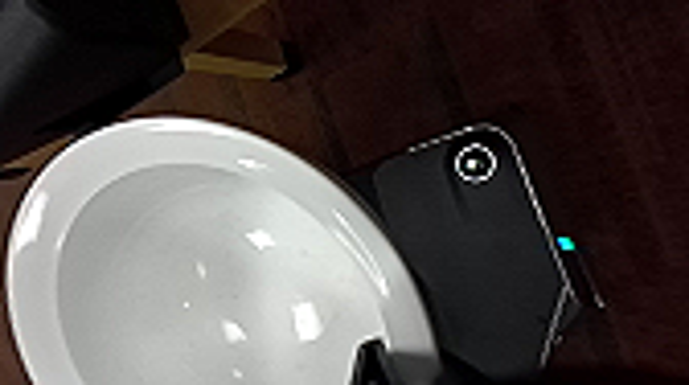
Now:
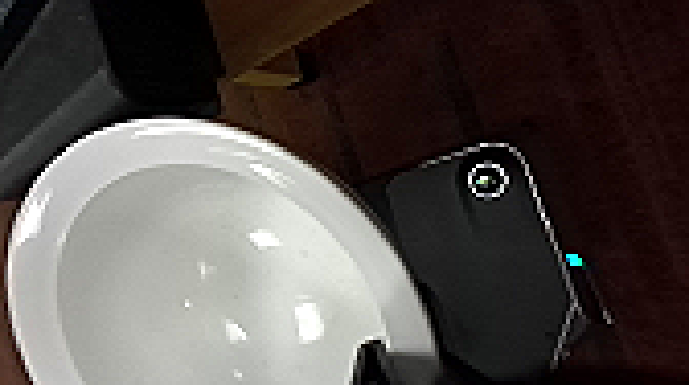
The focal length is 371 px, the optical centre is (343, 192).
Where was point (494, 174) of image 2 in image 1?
[482, 157]
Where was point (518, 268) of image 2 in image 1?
[509, 253]
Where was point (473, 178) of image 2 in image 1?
[461, 162]
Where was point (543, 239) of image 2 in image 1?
[535, 225]
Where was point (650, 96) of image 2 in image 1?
[637, 78]
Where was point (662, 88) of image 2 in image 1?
[649, 69]
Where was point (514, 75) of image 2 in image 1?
[501, 61]
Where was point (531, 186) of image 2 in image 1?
[520, 168]
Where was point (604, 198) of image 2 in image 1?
[594, 183]
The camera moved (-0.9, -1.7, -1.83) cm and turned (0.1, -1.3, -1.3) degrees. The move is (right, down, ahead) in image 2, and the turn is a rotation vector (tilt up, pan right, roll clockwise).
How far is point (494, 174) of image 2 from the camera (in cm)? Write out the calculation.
In image 1: (482, 157)
Lens distortion: small
Corrected for the turn = (482, 157) rotated by (-0.1, 1.3, 1.3) degrees = (492, 161)
Disparity in y = 161 - 174 = -13 px
Pixels from centre = 161 - 192 = -31 px
Depth = (focal length · move down - pixels from centre · move ahead) / disparity = (371 · (-1.7) - (-31) · (-1.83)) / (-13) = (-630.7 - 56.73) / (-13) = -687.43 / (-13) = 52.9 cm
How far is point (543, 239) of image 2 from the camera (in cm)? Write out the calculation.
In image 1: (535, 225)
Lens distortion: small
Corrected for the turn = (535, 225) rotated by (-0.1, 1.3, 1.3) degrees = (545, 231)
Disparity in y = 231 - 239 = -8 px, too small to triangulate
Depth ≈ 49.7 cm
